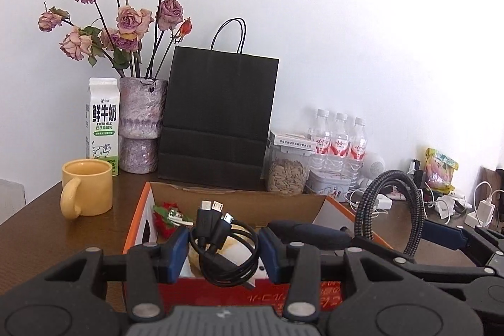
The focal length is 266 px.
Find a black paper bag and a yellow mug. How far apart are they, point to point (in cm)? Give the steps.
Black paper bag: at (219, 116), depth ≈ 61.7 cm
Yellow mug: at (87, 191), depth ≈ 39.8 cm
Offset across the image ≈ 26.9 cm
Depth offset = 61.7 - 39.8 = 21.9 cm
Total distance = √(offset across the image² + depth offset²) = √(26.9² + 21.9²) = 34.7 cm
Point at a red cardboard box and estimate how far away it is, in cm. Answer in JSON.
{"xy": [135, 232], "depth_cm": 27.5}
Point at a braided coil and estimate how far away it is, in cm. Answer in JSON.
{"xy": [391, 204], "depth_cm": 63.1}
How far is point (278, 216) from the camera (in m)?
0.47
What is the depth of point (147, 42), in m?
0.64
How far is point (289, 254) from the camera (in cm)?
10.0
